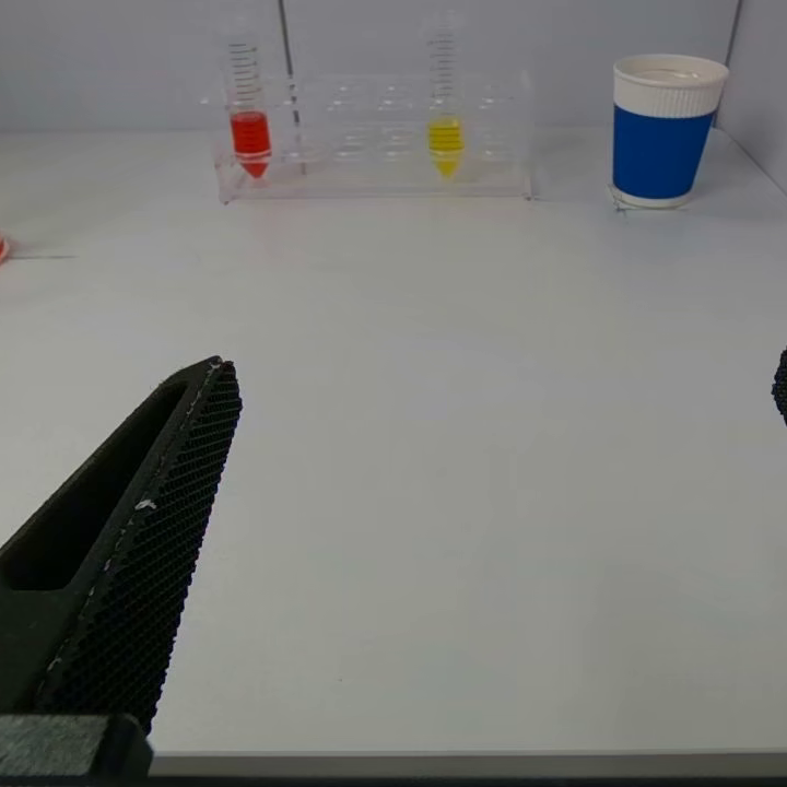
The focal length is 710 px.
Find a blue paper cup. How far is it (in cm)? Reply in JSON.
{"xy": [668, 85], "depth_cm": 45.5}
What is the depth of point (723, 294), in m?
0.419
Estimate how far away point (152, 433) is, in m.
0.104
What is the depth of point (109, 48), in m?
0.633
